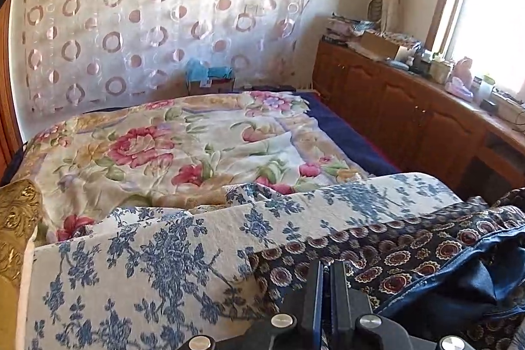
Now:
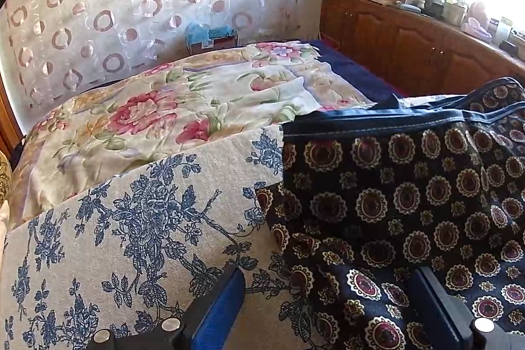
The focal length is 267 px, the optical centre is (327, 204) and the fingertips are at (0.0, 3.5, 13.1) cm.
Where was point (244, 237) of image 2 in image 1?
[237, 284]
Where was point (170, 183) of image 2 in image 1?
[185, 239]
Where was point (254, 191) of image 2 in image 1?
[245, 253]
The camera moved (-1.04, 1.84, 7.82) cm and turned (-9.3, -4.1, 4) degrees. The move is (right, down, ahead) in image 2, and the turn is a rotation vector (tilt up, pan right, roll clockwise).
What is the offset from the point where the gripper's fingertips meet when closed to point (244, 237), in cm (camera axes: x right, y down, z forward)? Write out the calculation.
In image 1: (237, 284)
Lens distortion: too large to triangulate
Depth by eye ≈ 14.1 cm
Right of the camera = (x - centre x) · depth / focal length = (244 - 327) · 14.1 / 267 = -4.4 cm
Down from the camera = (y - centre y) · depth / focal length = (237 - 204) · 14.1 / 267 = 1.7 cm
From the fingertips = (right, down, depth) - fingertips = (-4.4, 1.7, 14.1) - (0.0, 3.5, 13.1) = (-4.4, -1.8, 1.0) cm
Between the fingers? maybe
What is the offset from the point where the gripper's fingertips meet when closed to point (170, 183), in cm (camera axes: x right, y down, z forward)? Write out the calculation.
In image 1: (185, 239)
Lens distortion: large, but it has little effect on this depth
With the camera's turn undone = (185, 239) rotated by (9.3, 4.1, -4) degrees = (211, 204)
Disparity in x = 211 - 170 = 41 px
Pixels from centre = 211 - 327 = -116 px
Depth = (focal length · move right - pixels from centre · move ahead) / disparity = (267 · (-1.04) - (-116) · 7.82) / 41 = (-277.68 - (-907.12)) / 41 = 629.44 / 41 = 15.4 cm
Right of the camera ≈ -10.4 cm
Down from the camera ≈ -1.4 cm
From the fingertips = (right, down, depth) - fingertips = (-10.4, -1.4, 15.4) - (0.0, 3.5, 13.1) = (-10.4, -4.9, 2.3) cm
Between the fingers? no
